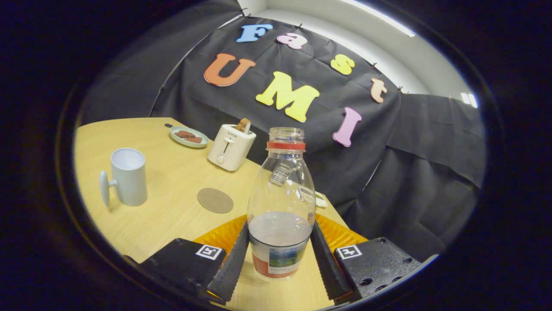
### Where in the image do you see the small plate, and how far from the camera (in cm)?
(189, 137), 58.5 cm

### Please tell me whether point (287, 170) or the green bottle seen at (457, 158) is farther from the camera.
No green bottle visible

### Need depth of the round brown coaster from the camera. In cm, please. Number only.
32.8

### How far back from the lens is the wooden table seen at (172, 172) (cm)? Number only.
32.1

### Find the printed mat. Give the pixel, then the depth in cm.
No printed mat visible

